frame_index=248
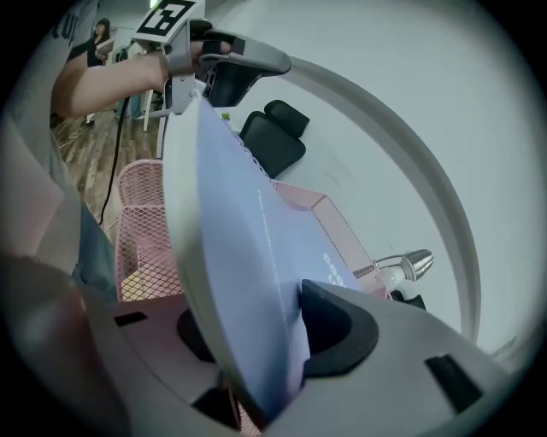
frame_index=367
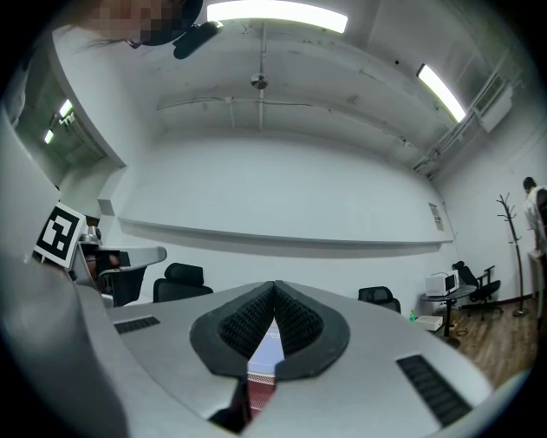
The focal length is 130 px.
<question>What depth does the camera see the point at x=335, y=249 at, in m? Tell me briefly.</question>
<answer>Approximately 1.31 meters.</answer>
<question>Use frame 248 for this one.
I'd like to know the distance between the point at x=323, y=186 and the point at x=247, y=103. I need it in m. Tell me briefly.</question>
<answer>roughly 1.03 meters</answer>
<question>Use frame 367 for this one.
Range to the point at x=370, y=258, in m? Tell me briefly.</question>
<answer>1.29 meters, roughly.</answer>
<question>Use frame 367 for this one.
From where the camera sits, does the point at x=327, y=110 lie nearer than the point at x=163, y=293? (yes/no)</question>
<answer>No</answer>
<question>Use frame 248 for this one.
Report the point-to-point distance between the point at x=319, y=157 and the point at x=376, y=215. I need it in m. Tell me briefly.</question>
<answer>Estimated: 0.55 meters.</answer>
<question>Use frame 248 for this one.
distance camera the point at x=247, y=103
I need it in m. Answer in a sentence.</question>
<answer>It's 0.95 meters away.</answer>
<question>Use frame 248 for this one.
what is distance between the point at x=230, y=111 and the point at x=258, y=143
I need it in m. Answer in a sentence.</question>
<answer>My estimate is 0.64 meters.</answer>
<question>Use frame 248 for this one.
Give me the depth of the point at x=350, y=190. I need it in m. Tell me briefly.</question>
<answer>Around 0.79 meters.</answer>
